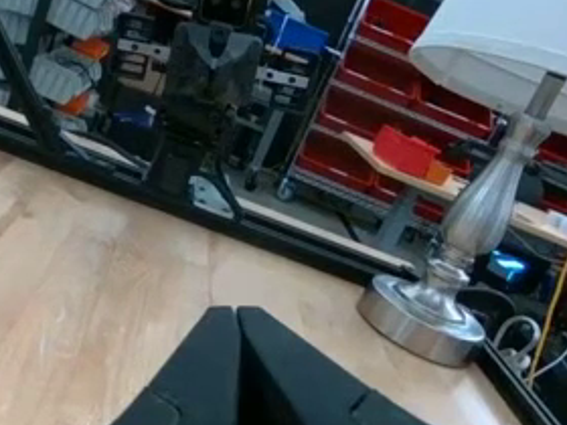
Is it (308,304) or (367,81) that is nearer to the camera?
(308,304)

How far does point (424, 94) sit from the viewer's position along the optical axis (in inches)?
171.86

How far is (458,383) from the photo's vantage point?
652mm

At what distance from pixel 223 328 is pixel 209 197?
27.73 inches

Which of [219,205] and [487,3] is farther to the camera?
[219,205]

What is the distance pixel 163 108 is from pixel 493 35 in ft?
1.087

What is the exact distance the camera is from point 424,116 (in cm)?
436.4

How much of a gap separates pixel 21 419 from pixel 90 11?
97.82 inches

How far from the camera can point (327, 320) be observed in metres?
0.653

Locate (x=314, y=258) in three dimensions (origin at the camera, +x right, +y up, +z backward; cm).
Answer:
(3.3, -5.4, -79.2)

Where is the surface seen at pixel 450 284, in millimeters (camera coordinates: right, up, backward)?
(164, -73, -704)

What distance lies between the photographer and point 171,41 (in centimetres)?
58.9

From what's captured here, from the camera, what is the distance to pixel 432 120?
4.374 meters

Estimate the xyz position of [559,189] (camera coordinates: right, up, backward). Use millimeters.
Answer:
(1406, 118, -3714)

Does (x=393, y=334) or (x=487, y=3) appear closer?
(x=487, y=3)

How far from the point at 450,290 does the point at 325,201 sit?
3.979m

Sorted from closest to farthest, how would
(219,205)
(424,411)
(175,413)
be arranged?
1. (175,413)
2. (424,411)
3. (219,205)

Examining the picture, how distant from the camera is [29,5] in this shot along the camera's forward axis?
2500mm

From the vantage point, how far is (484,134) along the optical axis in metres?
4.432

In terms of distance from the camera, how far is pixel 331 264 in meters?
0.795

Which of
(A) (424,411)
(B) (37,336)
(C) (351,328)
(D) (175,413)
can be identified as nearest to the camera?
(D) (175,413)

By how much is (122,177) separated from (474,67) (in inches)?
15.12

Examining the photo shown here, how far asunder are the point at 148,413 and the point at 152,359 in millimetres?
398
